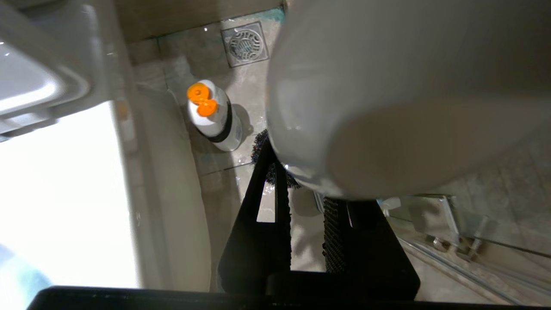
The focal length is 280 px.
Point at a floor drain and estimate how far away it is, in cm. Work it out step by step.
Pixel: (246, 43)
Opposite edges: (225, 49), (264, 39)
Apparent size = sqrt((264 - 225)^2 + (49 - 39)^2) = 40 px
Physical size ≈ 9.7 cm
Depth = focal length * physical size / apparent size = 280 * 9.7 / 40 = 67.9 cm
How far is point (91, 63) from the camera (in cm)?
22.9
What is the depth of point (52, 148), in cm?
22.7
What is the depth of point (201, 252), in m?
0.546
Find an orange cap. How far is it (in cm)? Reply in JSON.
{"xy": [207, 108], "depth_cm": 37.5}
